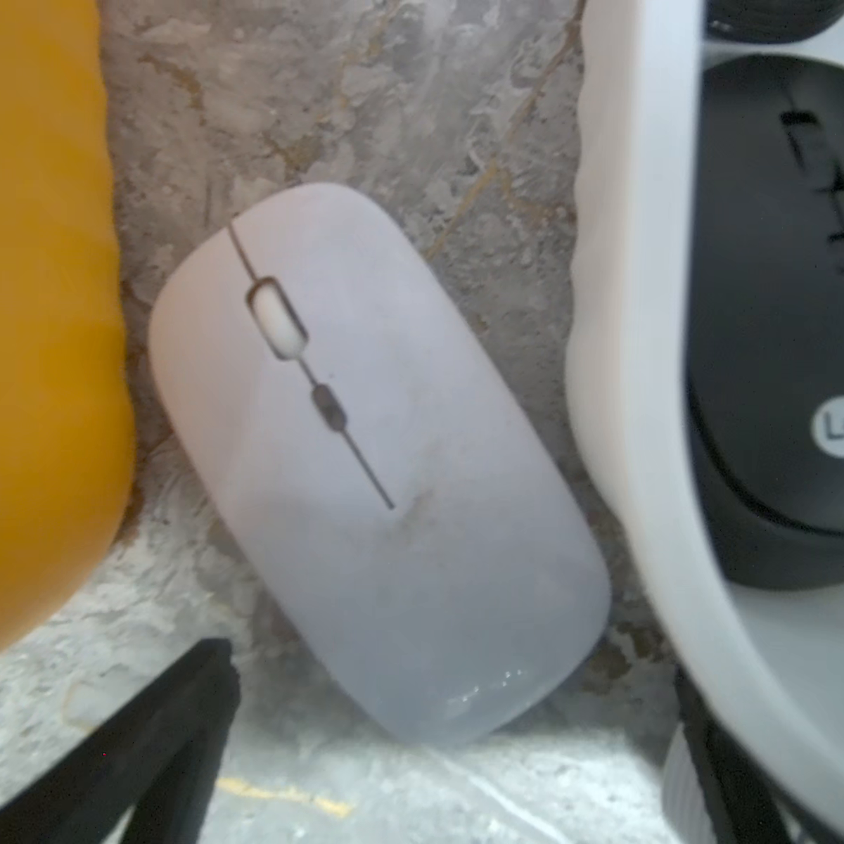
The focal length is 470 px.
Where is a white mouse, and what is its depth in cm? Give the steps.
Location: (389, 490)
Edge pixels: (219, 232), (531, 705)
Span in the image = sqrt((531 - 219)^2 + (705 - 232)^2) = 567 px
Real span: about 11.8 cm
Depth = focal length * real span / span in the image = 470 * 11.8 / 567 = 9.8 cm
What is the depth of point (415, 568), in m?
0.10
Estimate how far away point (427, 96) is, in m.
0.11
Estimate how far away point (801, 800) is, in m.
0.06
